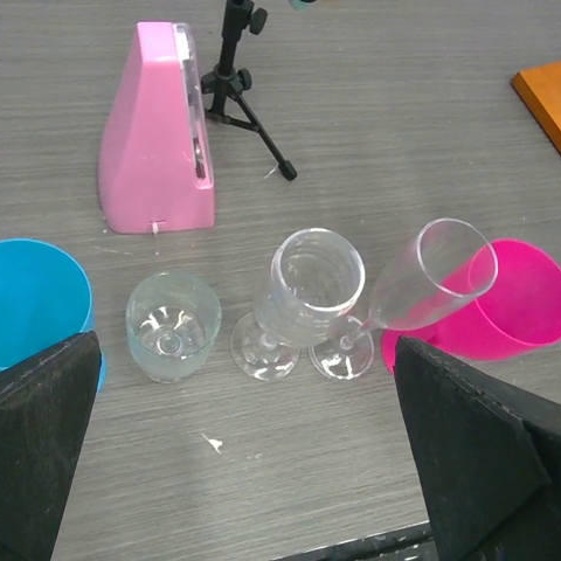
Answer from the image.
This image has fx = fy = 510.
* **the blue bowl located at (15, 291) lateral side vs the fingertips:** left
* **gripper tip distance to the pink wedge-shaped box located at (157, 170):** 30.8 cm
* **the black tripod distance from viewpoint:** 50.6 cm
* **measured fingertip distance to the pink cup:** 33.1 cm
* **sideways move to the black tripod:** left 2.6 cm
